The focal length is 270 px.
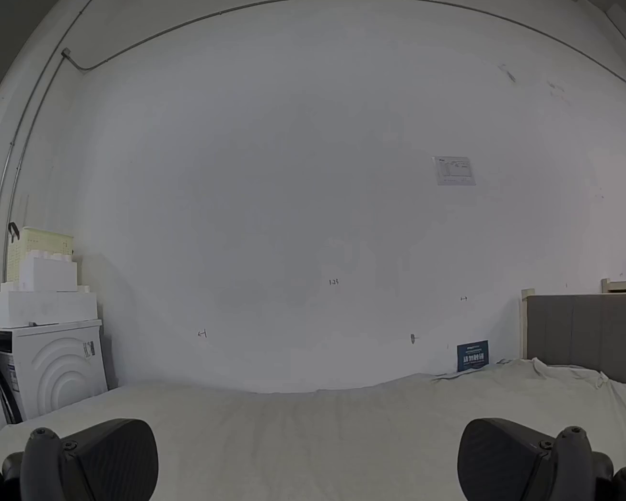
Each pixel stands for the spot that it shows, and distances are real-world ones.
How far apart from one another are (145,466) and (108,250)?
1.69 m

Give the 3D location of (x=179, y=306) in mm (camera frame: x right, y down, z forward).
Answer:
(-662, 265, 1221)

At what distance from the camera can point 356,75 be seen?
137.4cm

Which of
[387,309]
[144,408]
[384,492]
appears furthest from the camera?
[387,309]

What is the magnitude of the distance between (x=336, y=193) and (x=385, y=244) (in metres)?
0.32

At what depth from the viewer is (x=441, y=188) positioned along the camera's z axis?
48.82 inches

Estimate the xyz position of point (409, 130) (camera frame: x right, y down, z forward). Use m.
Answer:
(0.500, -0.638, 1.299)

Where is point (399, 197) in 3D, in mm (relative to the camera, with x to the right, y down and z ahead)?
(407, -255, 1243)

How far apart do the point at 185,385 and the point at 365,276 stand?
1.02 meters

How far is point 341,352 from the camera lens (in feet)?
3.73

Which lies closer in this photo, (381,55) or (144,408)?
(144,408)

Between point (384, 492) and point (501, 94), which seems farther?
point (501, 94)

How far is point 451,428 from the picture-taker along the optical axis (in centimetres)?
55.9

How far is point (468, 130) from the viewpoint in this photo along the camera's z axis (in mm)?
1288

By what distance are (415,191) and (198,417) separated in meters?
1.32

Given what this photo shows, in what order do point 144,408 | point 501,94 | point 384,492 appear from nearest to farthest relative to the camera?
point 384,492 < point 144,408 < point 501,94

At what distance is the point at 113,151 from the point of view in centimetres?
141.7

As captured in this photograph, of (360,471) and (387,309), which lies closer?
(360,471)

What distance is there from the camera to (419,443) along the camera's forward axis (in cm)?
52.4

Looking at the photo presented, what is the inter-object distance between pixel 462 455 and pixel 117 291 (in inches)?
65.47

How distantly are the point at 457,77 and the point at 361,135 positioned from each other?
2.744ft

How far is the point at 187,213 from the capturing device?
4.252ft

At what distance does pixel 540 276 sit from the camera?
1134mm
